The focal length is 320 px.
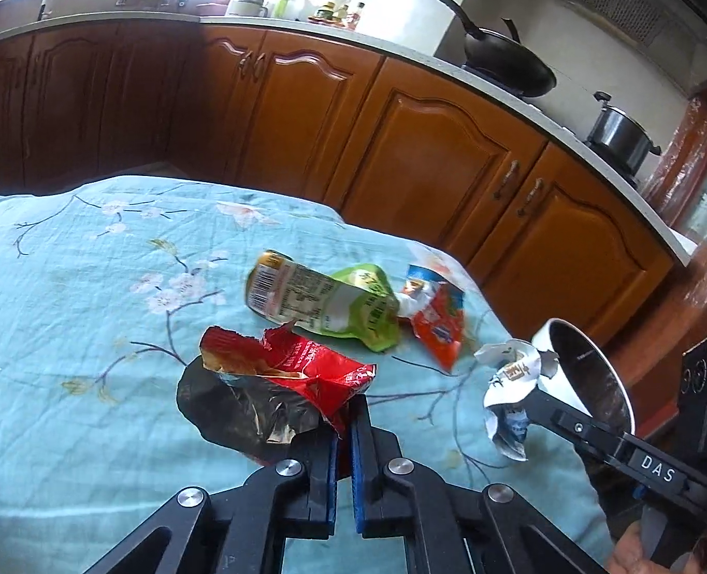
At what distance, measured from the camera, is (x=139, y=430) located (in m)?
0.130

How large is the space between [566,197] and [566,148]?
0.371 feet

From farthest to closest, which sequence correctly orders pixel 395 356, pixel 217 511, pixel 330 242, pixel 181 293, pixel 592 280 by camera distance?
pixel 592 280 > pixel 330 242 > pixel 395 356 > pixel 181 293 > pixel 217 511

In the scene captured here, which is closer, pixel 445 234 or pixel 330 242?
pixel 330 242

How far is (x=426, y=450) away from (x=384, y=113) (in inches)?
29.93

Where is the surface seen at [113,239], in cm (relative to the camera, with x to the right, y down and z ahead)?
(-20.7, -4.8, 22.2)

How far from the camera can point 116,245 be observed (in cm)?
21.9

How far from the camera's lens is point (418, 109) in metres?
0.679

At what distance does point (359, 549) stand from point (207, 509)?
11.6 centimetres

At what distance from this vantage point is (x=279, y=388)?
10.0 centimetres

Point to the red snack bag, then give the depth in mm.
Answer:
(282, 370), 105 mm

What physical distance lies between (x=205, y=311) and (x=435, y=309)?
18.3 centimetres

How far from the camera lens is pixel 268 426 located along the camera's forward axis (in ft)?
0.328

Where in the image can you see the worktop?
(54, 290)

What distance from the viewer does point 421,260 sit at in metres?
0.392

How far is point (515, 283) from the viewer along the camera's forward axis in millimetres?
730

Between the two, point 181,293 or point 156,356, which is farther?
point 181,293

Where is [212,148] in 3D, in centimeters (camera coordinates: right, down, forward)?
(-50.6, -51.9, 102.6)

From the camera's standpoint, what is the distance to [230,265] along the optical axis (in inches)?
10.11
